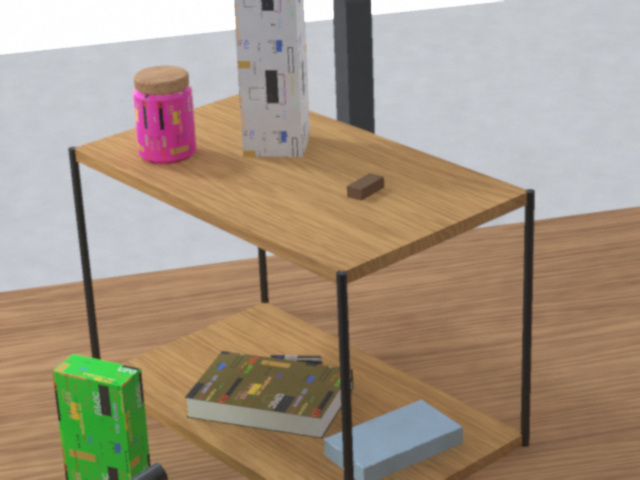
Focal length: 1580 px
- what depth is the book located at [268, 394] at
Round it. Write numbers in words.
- One hundred eighty-nine centimetres
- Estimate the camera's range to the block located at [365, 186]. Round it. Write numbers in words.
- One hundred seventy centimetres
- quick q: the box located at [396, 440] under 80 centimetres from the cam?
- No
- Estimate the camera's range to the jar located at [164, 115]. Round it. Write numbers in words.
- One hundred seventy-eight centimetres
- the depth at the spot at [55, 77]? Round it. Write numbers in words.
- Five hundred sixty-seven centimetres
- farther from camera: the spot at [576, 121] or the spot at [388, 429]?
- The spot at [576, 121]
